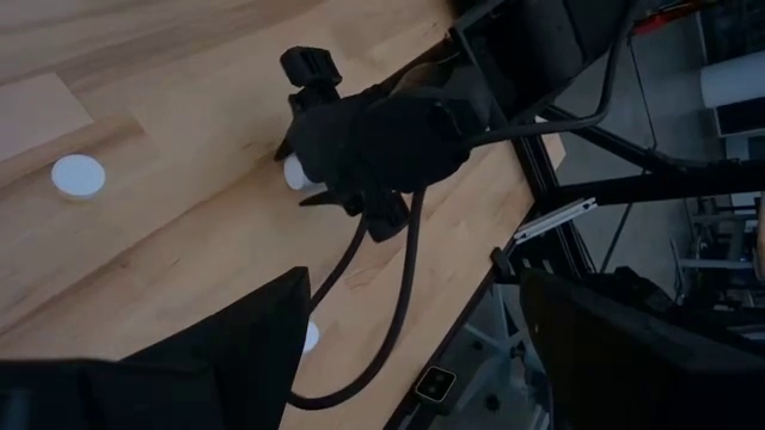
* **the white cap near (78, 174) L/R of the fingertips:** Left.
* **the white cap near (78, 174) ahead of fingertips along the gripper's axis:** 5.3 inches.
